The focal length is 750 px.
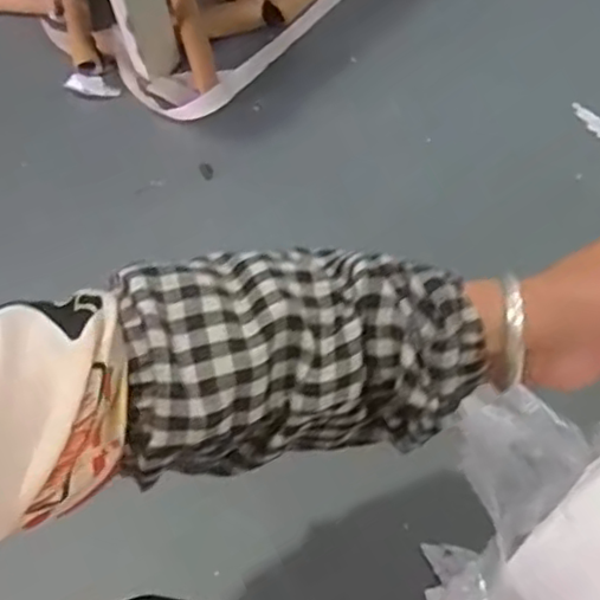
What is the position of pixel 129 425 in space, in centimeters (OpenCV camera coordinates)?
(-7.5, 5.5, 33.5)

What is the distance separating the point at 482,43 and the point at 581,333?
734 millimetres

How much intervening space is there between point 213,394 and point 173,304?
44 mm

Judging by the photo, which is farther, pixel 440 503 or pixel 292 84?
pixel 292 84

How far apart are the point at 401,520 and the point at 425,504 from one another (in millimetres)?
25

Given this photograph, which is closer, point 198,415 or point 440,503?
point 198,415

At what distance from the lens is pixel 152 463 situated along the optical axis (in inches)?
13.15

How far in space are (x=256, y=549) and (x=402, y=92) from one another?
0.591m

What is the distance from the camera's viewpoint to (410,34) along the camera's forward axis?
1016 millimetres

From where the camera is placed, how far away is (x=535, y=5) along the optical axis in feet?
3.420

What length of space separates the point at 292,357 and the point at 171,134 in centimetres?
64.2

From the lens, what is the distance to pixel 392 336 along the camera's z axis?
35.0cm

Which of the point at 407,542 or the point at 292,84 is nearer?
the point at 407,542

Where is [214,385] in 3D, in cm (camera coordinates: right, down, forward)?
(-3.7, 3.7, 32.9)

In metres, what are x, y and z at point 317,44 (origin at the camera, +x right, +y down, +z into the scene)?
(0.025, -0.356, 1.025)

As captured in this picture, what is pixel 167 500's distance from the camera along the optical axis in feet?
2.256

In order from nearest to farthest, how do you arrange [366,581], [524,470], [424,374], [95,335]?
1. [95,335]
2. [424,374]
3. [524,470]
4. [366,581]

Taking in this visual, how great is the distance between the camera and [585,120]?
0.935 meters

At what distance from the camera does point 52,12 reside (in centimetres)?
106.4

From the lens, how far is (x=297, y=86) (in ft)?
3.219

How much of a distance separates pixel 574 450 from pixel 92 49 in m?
0.828

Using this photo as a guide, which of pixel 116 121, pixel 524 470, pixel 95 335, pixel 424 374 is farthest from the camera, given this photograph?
pixel 116 121

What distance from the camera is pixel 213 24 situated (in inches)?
39.41
